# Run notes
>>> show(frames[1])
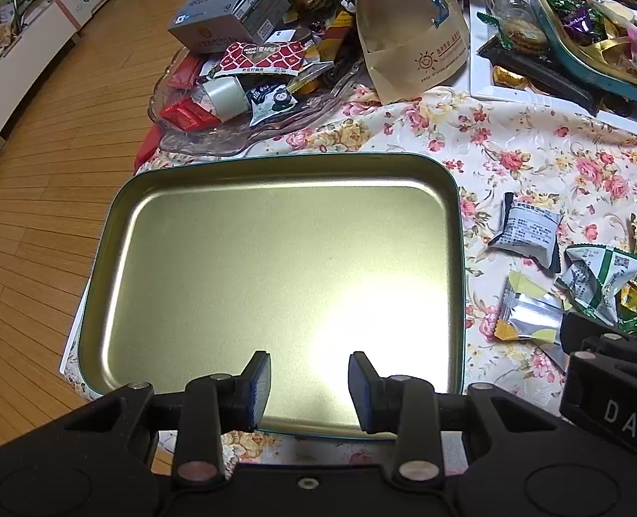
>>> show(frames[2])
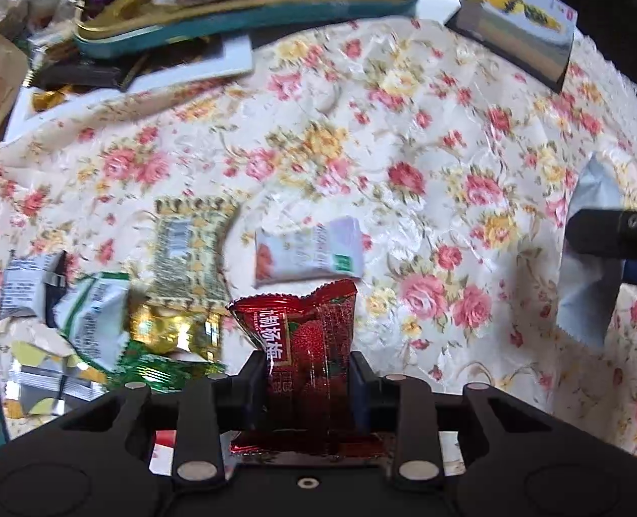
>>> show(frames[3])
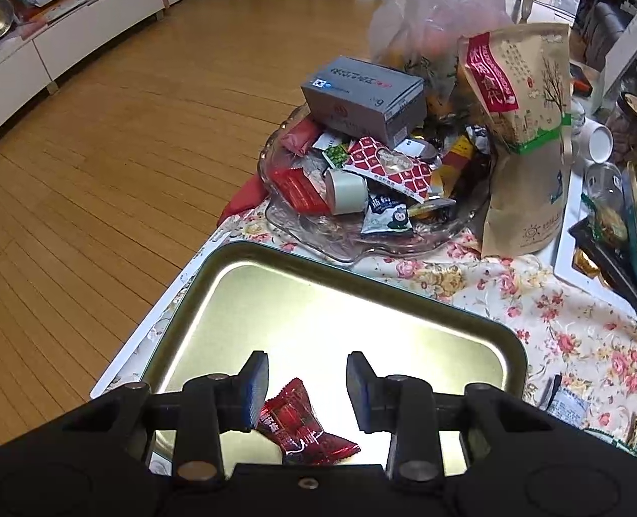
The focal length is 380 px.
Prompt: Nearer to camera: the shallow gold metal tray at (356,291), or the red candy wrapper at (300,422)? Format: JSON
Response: {"answer": "red candy wrapper"}

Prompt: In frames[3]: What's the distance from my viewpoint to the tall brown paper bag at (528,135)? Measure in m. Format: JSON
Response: {"answer_m": 0.275}

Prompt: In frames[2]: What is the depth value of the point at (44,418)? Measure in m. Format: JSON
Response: {"answer_m": 0.171}

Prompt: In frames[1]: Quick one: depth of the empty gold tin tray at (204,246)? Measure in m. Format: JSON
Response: {"answer_m": 0.303}

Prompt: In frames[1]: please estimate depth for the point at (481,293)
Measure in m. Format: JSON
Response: {"answer_m": 0.244}

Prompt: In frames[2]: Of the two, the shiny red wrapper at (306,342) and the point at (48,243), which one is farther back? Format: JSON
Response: {"answer": "point at (48,243)"}

